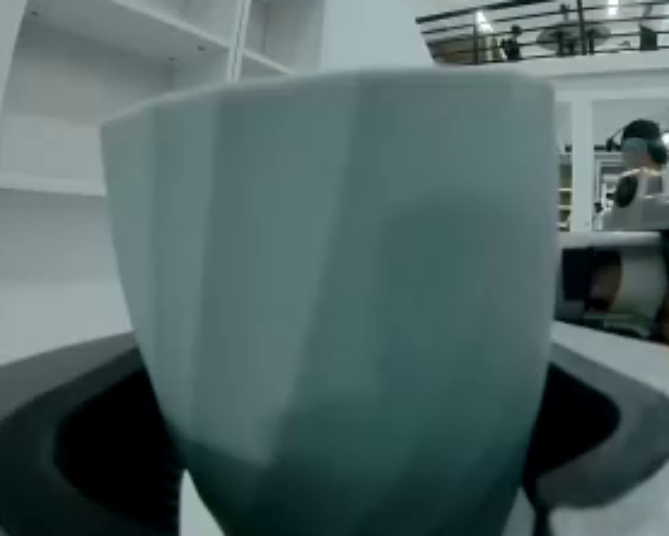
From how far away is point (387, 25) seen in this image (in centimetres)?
147.2

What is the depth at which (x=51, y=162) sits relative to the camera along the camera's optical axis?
60.6 cm

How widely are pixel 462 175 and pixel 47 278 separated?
86.9 centimetres

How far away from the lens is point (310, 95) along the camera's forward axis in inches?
1.62

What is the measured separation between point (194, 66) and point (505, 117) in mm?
826

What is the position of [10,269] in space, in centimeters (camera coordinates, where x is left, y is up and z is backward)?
(62.8, -4.9, -60.1)

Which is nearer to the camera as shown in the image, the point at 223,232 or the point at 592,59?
the point at 223,232

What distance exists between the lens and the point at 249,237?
0.05m

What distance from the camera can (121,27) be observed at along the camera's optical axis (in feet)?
1.71

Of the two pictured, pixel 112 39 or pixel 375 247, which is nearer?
pixel 375 247

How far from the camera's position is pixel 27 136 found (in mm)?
552

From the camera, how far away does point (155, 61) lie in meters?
0.70

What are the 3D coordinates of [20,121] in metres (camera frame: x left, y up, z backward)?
(0.607, 0.230, -0.531)

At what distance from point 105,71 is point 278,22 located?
20.25 inches

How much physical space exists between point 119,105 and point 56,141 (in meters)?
0.16

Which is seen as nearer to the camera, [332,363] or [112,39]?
[332,363]

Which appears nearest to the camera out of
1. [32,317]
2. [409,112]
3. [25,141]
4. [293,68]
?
[409,112]

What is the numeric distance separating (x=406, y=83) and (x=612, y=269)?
14.6cm

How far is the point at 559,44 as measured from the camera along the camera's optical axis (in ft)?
10.70

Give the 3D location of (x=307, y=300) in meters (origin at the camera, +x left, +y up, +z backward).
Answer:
(0.004, -0.005, -0.052)

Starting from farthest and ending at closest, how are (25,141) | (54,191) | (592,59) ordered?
1. (592,59)
2. (25,141)
3. (54,191)

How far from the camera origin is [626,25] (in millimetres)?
2840

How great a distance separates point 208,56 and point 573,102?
370.9cm
